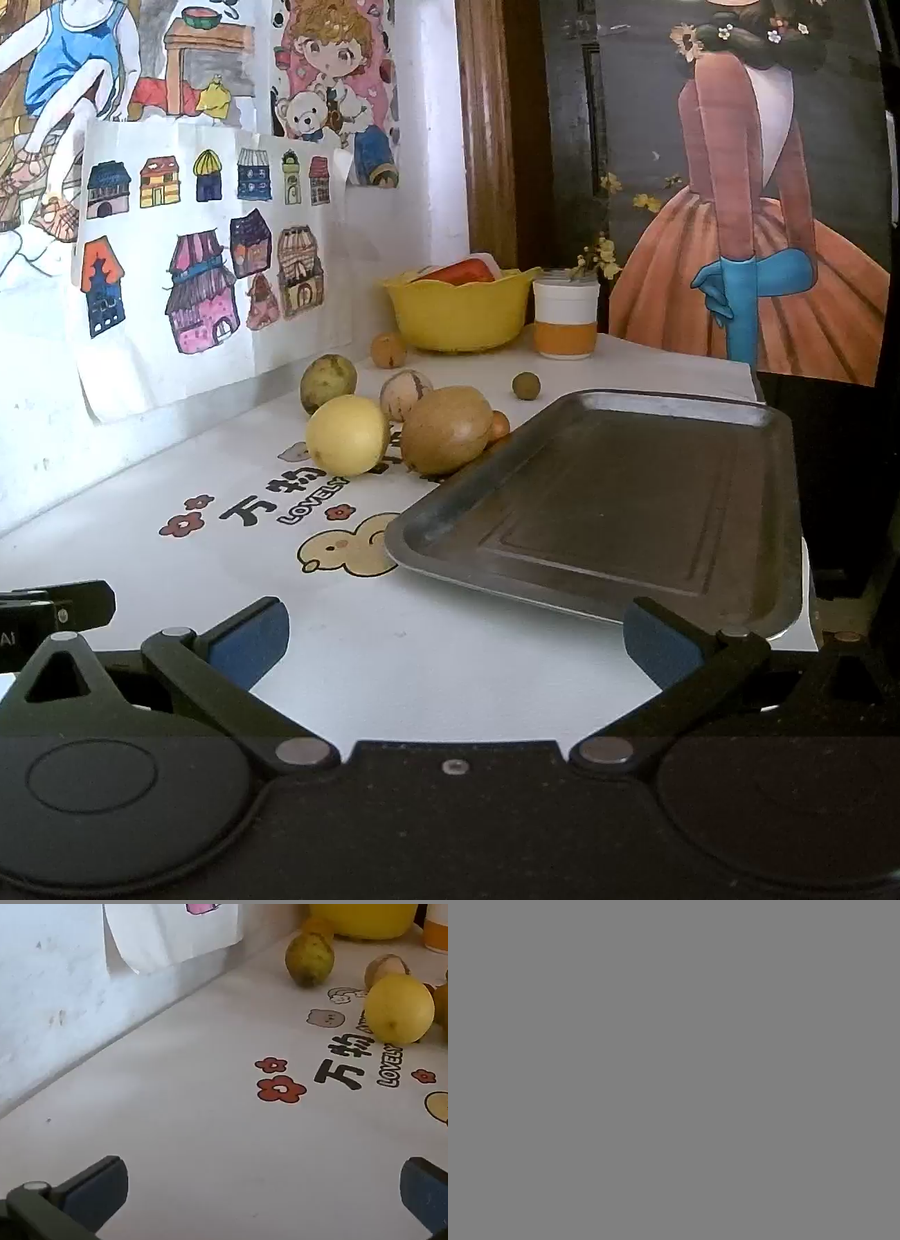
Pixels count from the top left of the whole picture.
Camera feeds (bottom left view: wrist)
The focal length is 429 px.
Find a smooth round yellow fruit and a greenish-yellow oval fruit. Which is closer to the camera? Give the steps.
Smooth round yellow fruit: at (398, 1010), depth ≈ 31.1 cm
Greenish-yellow oval fruit: at (308, 957), depth ≈ 42.1 cm
Depths: 31.1 < 42.1
Answer: smooth round yellow fruit
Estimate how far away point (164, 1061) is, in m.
0.291
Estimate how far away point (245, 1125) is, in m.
0.236
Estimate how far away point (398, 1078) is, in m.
0.288
